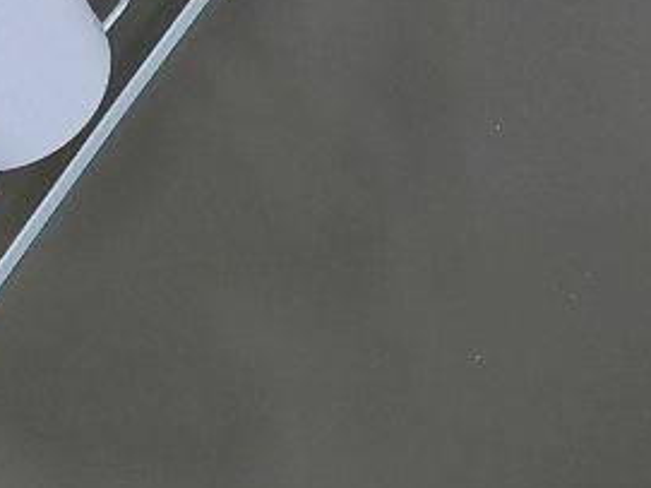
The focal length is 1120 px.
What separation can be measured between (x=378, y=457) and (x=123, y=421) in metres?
0.100

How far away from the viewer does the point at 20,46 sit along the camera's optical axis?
336mm

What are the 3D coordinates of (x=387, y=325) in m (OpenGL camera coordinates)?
(0.025, -0.033, -0.447)

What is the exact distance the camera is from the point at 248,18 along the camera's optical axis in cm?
47.0

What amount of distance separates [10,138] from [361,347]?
0.161m

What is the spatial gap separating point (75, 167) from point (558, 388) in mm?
214

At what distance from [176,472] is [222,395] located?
34 mm

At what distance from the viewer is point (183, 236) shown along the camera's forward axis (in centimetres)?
45.5

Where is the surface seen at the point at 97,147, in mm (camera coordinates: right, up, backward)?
(-93, 39, -462)

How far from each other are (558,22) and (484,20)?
32 millimetres

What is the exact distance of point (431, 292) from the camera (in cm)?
44.9

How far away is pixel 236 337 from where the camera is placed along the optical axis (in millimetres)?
448

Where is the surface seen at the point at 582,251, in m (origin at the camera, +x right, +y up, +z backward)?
(0.105, -0.003, -0.450)

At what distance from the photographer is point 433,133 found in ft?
1.509

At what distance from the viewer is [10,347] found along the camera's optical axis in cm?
44.9

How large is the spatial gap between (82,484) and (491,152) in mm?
209

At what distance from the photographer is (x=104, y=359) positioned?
0.447 metres

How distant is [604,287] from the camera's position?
44.7 cm
